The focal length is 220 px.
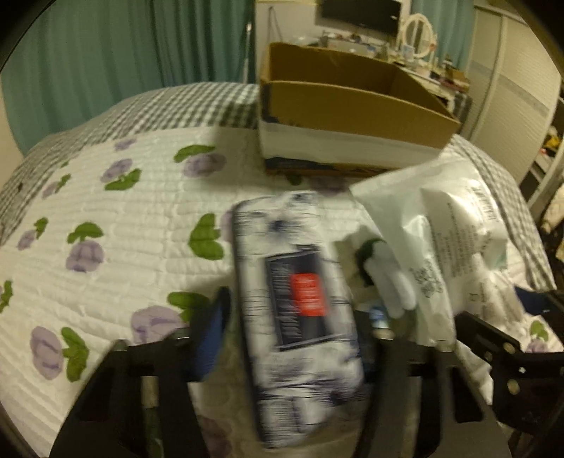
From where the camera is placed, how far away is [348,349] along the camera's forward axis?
6.9 centimetres

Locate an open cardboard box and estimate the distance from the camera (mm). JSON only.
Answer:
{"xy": [345, 116], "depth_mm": 161}

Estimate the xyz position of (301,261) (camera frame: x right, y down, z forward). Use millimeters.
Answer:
(9, 10, 85)

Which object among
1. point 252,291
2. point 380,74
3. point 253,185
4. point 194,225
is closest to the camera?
point 252,291

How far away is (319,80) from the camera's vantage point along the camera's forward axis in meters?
0.27

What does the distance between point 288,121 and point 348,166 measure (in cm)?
8.7

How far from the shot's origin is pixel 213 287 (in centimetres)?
15.8

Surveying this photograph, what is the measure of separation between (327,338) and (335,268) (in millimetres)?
28

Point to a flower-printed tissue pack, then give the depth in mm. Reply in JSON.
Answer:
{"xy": [300, 303], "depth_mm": 77}

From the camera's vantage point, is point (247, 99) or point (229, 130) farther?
point (247, 99)

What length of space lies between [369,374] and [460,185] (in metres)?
0.12

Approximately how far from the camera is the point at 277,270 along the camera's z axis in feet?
0.28

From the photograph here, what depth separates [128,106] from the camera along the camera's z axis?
32.4 centimetres

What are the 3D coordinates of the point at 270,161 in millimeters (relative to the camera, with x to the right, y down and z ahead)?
(-10, -78, 214)

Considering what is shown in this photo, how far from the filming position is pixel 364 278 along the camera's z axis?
0.532ft

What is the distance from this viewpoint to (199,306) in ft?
0.49

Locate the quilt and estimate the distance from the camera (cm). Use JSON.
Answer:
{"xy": [116, 226], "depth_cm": 17.0}

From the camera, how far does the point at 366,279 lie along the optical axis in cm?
16.1

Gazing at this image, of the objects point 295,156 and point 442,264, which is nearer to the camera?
point 442,264

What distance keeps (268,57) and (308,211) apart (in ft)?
0.70
